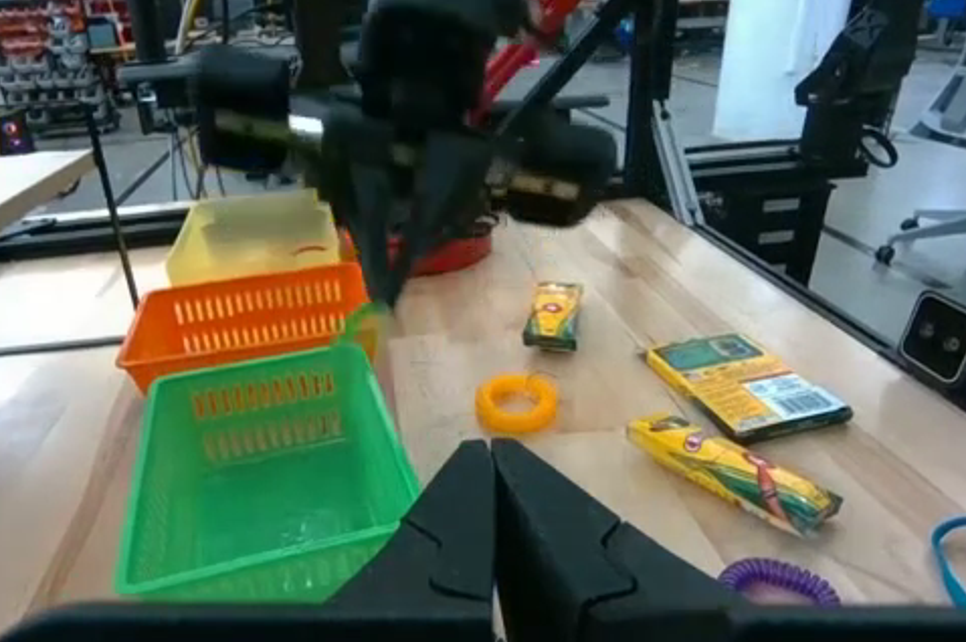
Input: If a hand at the photo's centre retreats from the orange tray at (257, 315), does it go right or left?
Output: Right.
Input: For a person standing where the camera is and facing the same way, which hand, right or left, is farther from the green tray at (275, 483)?
Output: Right.
